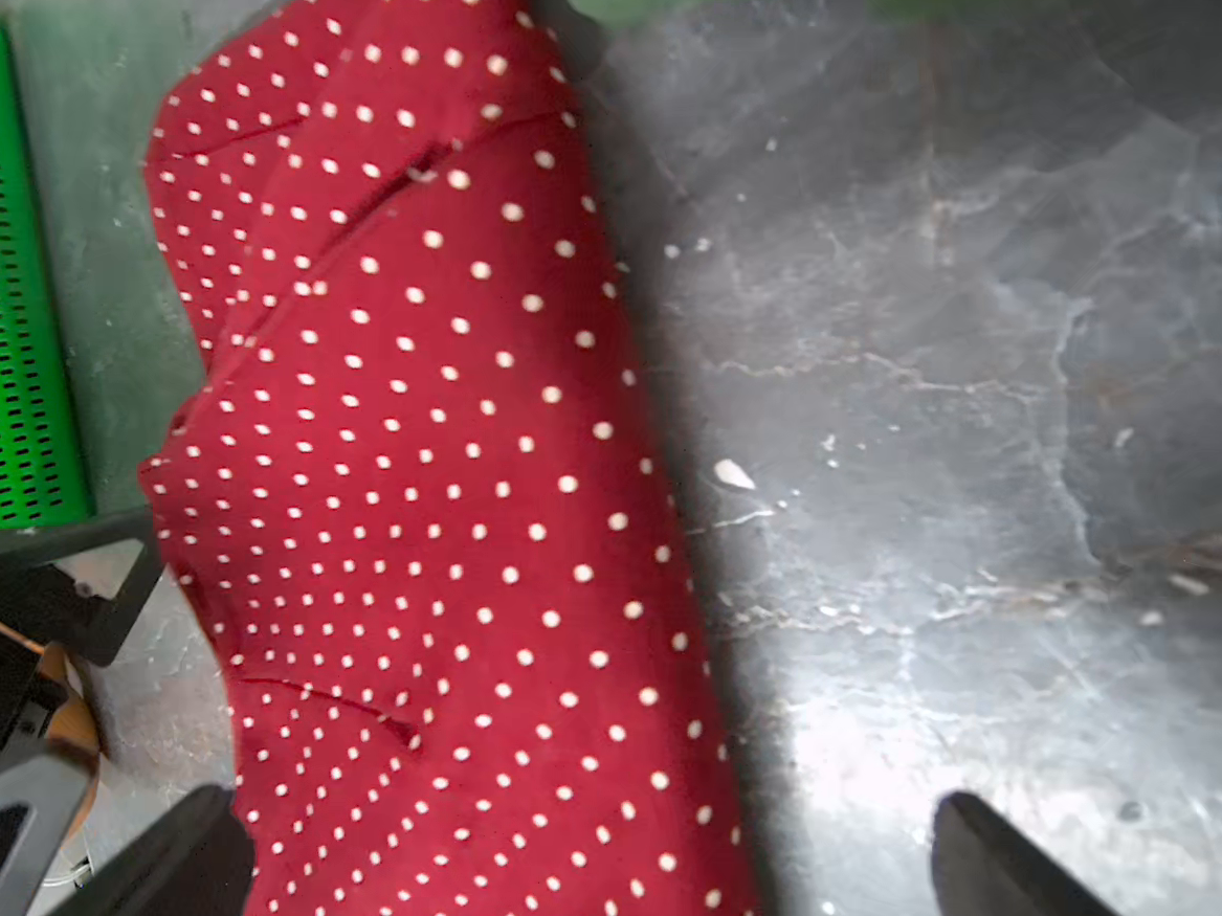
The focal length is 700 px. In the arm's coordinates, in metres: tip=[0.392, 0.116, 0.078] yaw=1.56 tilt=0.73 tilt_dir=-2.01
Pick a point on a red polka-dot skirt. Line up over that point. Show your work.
Red polka-dot skirt: pixel (417, 527)
Going straight down, the gripper lands at: (802, 634)
Error right in the image ≈ -0.097 m
Error up in the image ≈ 0.008 m
Image right, in the arm's axes = (cos(yaw), sin(yaw)) = (cos(1.56), sin(1.56)) = (0.011, 1.000)
Image up, in the arm's axes = (-sin(yaw), cos(yaw)) = (-1.000, 0.011)
Move = error right · image right + error up · image up = -0.097 · (0.011, 1.000) + 0.008 · (-1.000, 0.011) = (-0.009, -0.097) m
New position = tip + move = (0.392, 0.116) + (-0.009, -0.097) = (0.383, 0.019) m
Distance to move = √((-0.009)² + (-0.097)²) = 0.097 m
Lined up already (within 0.02 m)? 0.097 ≥ 0.02, so no
